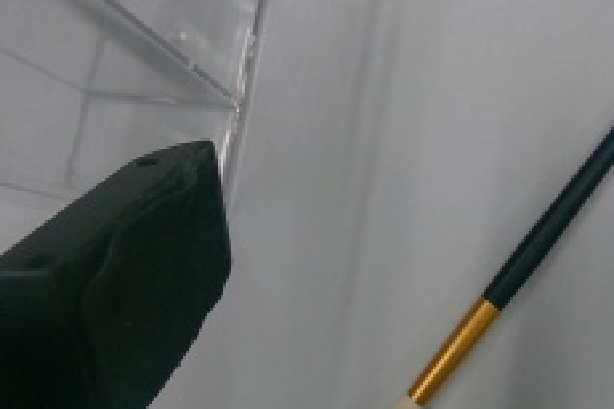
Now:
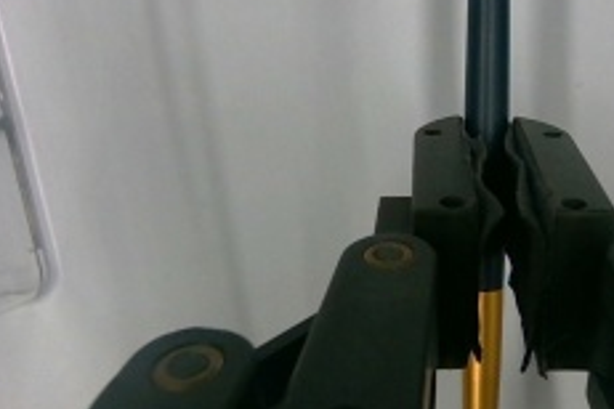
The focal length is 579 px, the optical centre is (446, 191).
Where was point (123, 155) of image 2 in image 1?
[308, 144]
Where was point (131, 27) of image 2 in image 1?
[346, 63]
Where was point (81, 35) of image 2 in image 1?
[311, 60]
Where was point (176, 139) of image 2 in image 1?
[350, 143]
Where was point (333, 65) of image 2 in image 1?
[478, 119]
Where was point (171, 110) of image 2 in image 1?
[353, 122]
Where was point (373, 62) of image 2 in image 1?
[507, 124]
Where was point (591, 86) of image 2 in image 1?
out of view
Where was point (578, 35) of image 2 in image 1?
out of view
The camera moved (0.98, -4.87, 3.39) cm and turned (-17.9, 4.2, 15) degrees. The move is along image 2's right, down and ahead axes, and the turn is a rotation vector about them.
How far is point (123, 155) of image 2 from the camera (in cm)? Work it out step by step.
In image 1: (308, 144)
Lens distortion: small
With the camera's turn undone = (308, 144) rotated by (17.9, -4.2, -15) degrees = (218, -2)
Parallax in y = -2 − 155 = -157 px
Pixels from centre = -2 − 191 = -193 px
Depth = (focal length × move down − pixels from centre × move ahead) ÷ parallax = (579 × (-4.87) − (-193) × 3.39) ÷ (-157) = (-2819.73 − (-654.27)) ÷ (-157) = -2165.46 ÷ (-157) = 13.8 cm
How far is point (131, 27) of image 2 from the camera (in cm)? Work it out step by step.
In image 1: (346, 63)
Lens distortion: small
With the camera's turn undone = (346, 63) rotated by (17.9, -4.2, -15) degrees = (226, -108)
Parallax in y = -108 − 27 = -135 px
Pixels from centre = -108 − 191 = -299 px
Depth = (focal length × move down − pixels from centre × move ahead) ÷ parallax = (579 × (-4.87) − (-299) × 3.39) ÷ (-135) = (-2819.73 − (-1013.61)) ÷ (-135) = -1806.12 ÷ (-135) = 13.4 cm
